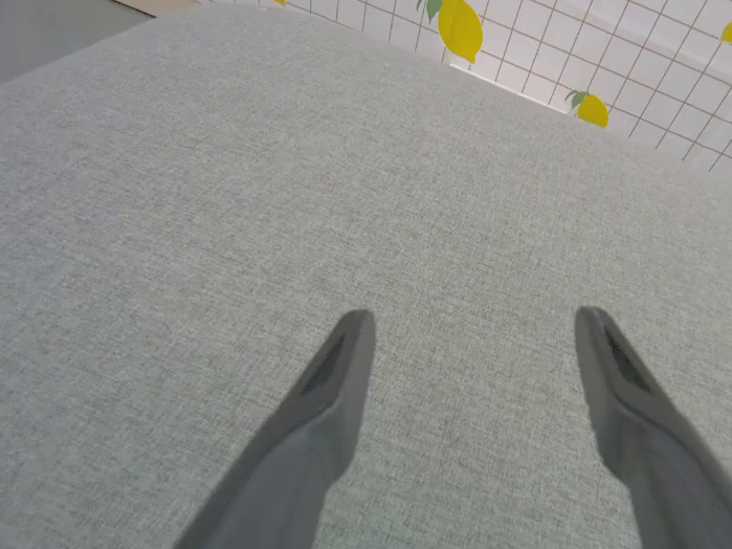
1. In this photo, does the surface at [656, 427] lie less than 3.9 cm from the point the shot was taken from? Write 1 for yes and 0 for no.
0
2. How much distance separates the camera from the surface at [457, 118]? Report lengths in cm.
32.9 cm
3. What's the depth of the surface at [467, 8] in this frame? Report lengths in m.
0.803 m
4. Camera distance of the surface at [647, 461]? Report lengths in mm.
73 mm
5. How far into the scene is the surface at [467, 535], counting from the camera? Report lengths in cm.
15.3 cm
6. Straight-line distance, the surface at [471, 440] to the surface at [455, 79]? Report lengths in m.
0.290 m
